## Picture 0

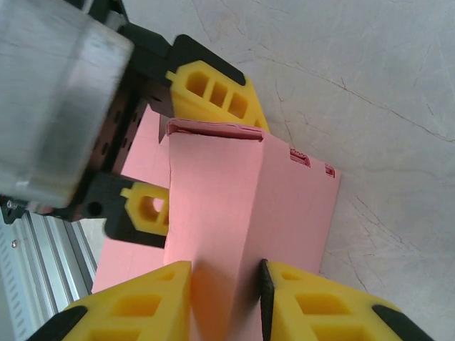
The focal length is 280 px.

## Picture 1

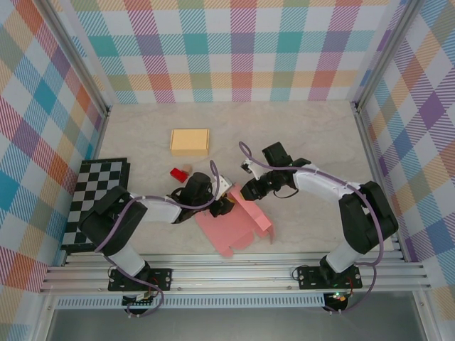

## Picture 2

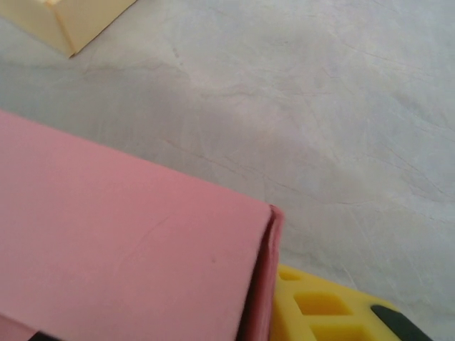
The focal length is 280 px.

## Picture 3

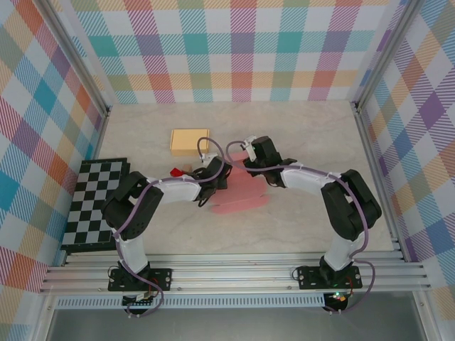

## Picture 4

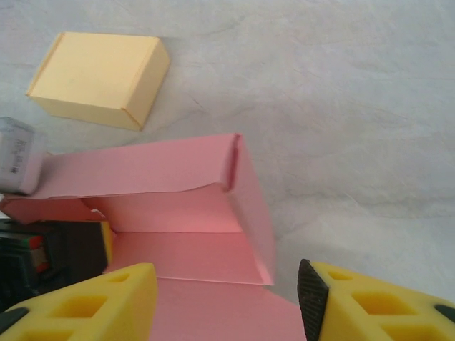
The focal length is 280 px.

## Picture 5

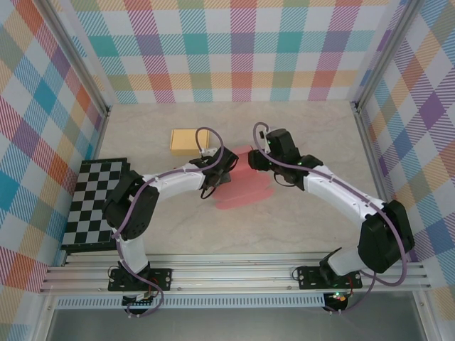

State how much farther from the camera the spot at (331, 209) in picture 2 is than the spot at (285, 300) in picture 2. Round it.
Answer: I'd say 12 cm.
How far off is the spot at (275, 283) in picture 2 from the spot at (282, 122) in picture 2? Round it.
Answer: ~15 cm
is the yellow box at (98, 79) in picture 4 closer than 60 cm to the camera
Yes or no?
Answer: yes
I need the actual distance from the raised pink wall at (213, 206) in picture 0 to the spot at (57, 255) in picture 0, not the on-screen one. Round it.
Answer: That's roughly 29 cm.
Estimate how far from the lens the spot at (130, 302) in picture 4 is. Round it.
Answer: Close to 7 cm.
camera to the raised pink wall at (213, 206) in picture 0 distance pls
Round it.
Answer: Its depth is about 9 cm.
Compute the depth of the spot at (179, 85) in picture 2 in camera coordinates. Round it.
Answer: It's roughly 21 cm from the lens.
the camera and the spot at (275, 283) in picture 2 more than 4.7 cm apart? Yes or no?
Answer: yes
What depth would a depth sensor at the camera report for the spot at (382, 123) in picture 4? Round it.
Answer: The depth is 28 cm.
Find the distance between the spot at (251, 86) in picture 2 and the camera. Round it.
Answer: Approximately 21 cm.
